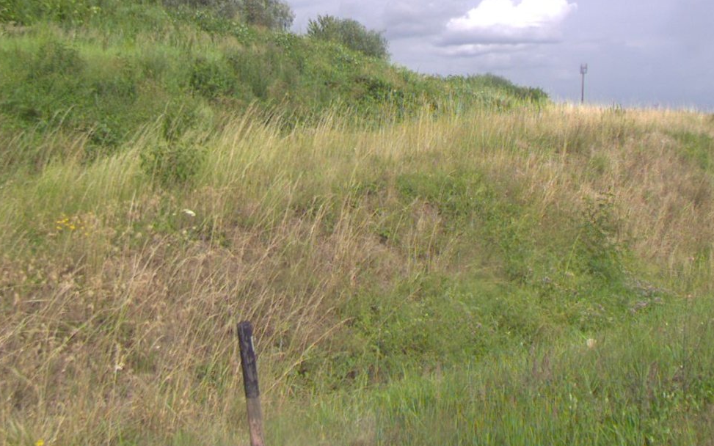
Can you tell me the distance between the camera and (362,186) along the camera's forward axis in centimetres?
867

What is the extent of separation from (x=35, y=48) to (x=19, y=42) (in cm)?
41

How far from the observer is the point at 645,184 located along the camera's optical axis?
44.5ft

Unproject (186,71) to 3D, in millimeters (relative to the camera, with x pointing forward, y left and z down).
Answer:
(15583, 3743, -3194)

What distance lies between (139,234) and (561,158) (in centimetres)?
905

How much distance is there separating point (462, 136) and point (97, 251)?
33.8 feet

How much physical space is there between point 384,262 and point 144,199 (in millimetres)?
2478

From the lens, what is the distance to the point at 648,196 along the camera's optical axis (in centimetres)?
1343

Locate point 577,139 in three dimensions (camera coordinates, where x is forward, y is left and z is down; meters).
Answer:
(14.44, -4.32, -1.59)

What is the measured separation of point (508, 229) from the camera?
9.30 metres

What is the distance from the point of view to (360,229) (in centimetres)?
784

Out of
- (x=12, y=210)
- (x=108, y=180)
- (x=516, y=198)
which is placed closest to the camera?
(x=12, y=210)

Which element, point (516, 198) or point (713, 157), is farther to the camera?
point (713, 157)

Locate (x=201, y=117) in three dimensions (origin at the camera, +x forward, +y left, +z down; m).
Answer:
(13.48, 2.94, -1.90)

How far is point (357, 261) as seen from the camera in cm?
733

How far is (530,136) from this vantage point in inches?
573

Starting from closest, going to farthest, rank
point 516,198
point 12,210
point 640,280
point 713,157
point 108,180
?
point 12,210
point 108,180
point 640,280
point 516,198
point 713,157

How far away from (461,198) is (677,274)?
340cm

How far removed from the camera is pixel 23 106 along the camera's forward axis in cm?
1128

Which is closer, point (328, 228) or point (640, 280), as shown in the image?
point (328, 228)

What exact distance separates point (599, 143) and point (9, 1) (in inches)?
628

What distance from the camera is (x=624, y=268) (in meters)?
9.04

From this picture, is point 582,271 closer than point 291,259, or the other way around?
point 291,259
